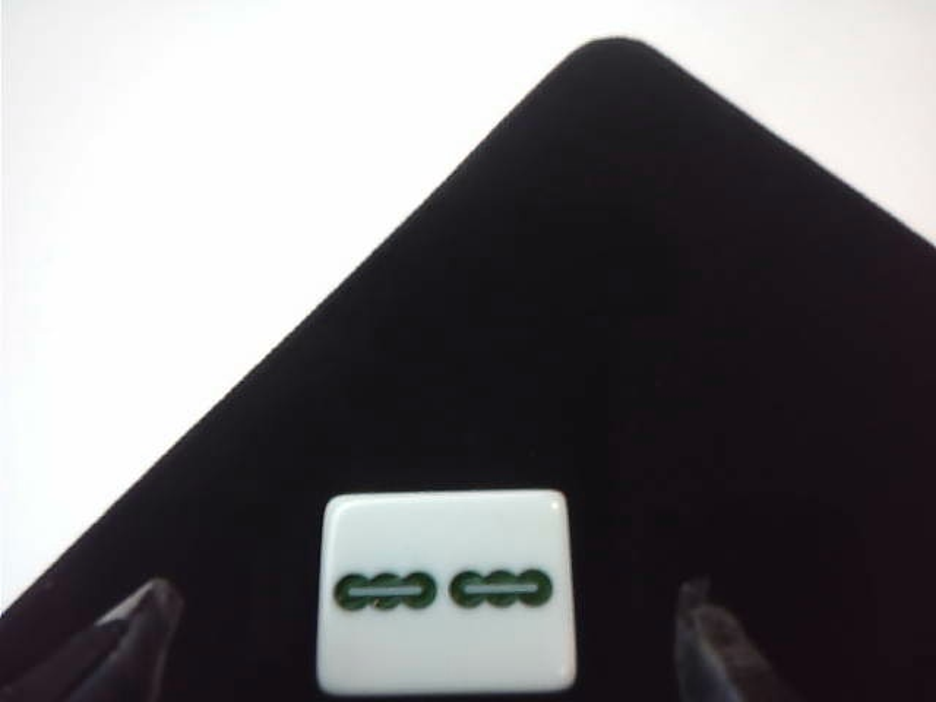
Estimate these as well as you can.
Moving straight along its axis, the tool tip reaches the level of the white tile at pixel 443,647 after 0.8 centimeters.
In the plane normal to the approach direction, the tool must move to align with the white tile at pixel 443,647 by 0.3 centimeters right and 1.7 centimeters down.
